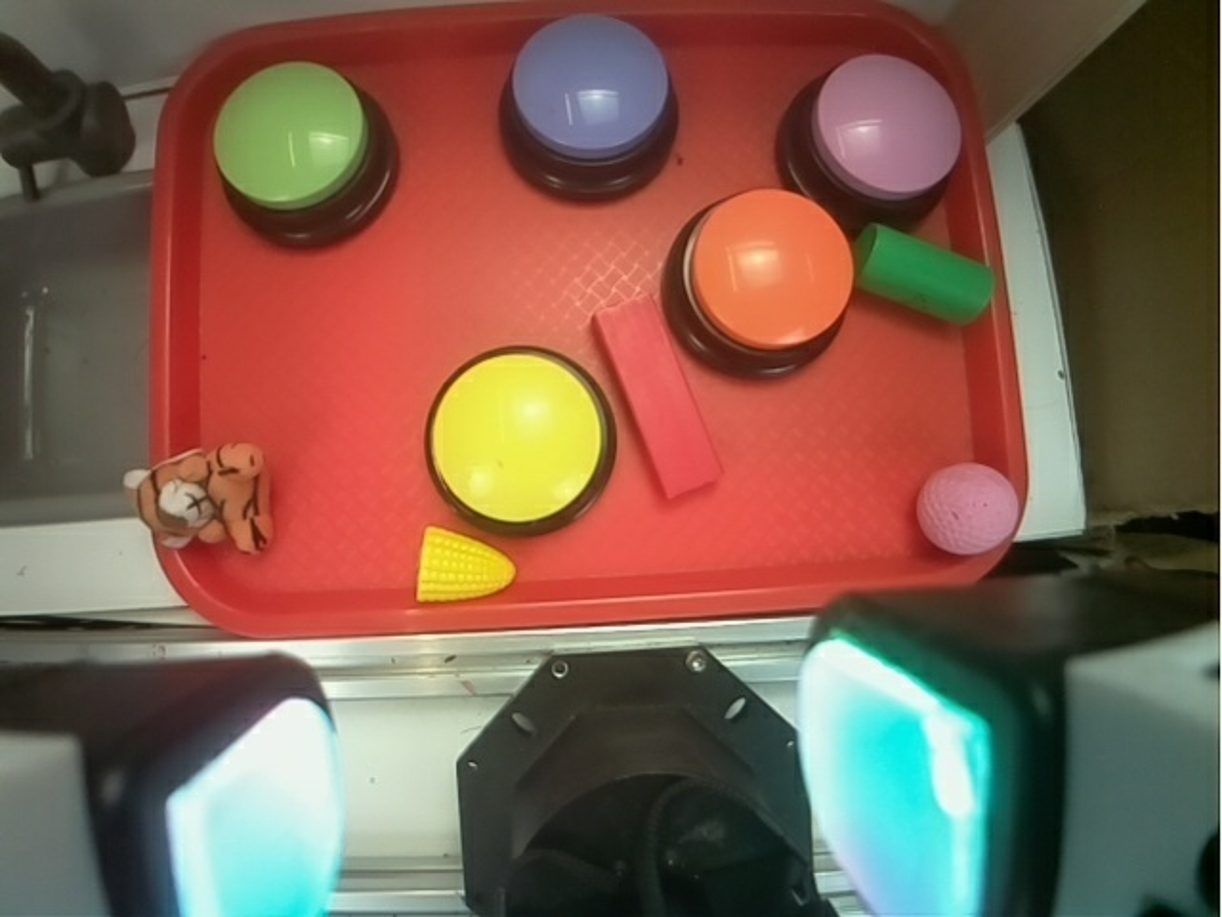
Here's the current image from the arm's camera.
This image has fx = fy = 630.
- Any idea how wide the button near (x=768, y=272) is?
- About 72 millimetres.
- What's the camera's distance to the button near (x=768, y=272)?
- About 262 millimetres.
- Between the tiger near (x=207, y=497) and the button near (x=768, y=272), how far is it?
- About 255 millimetres.
